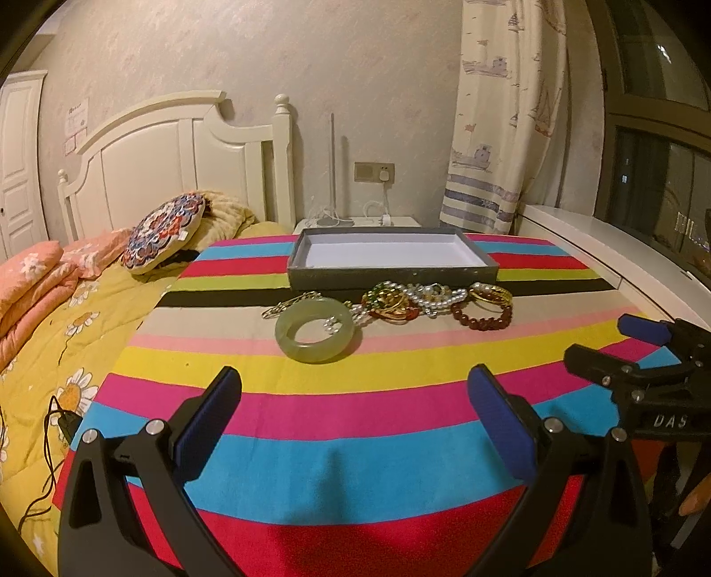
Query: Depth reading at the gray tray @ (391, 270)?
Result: Approx. 34.2 cm.
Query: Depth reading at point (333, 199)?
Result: Approx. 108.7 cm.
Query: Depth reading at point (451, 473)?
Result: Approx. 14.9 cm.
